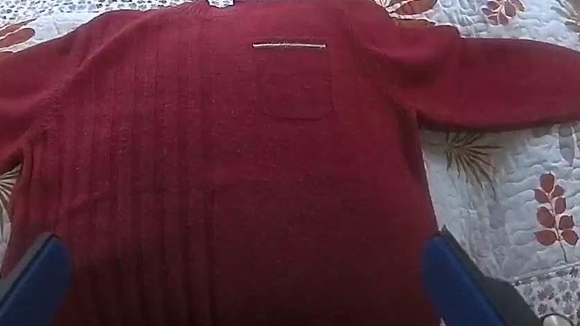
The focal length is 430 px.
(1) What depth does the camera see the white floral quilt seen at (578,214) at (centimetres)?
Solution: 40.4 cm
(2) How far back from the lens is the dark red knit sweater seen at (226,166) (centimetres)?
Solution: 41.4 cm
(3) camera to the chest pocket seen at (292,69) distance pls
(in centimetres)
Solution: 47.3 cm
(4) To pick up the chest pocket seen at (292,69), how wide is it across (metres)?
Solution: 0.084 m
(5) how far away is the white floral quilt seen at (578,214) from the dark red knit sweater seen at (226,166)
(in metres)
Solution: 0.441 m
